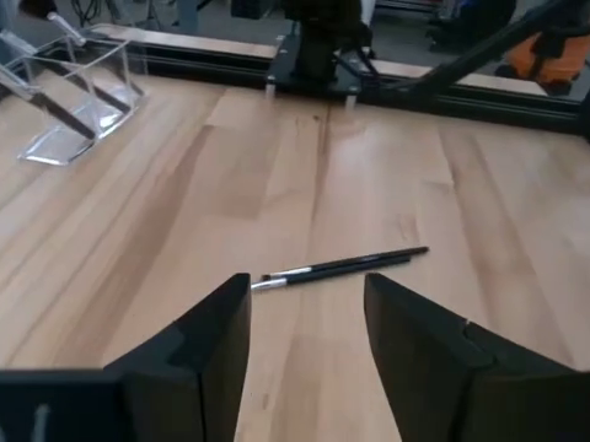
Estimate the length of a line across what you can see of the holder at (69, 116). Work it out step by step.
True size ≈ 15.1 cm
Edges: (6, 132), (128, 61)
Size in pixels = √((128 − 6)² + (132 − 61)²) = 141 px
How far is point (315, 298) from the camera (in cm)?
28.6
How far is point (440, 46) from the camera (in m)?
3.165
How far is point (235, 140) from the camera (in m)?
0.441
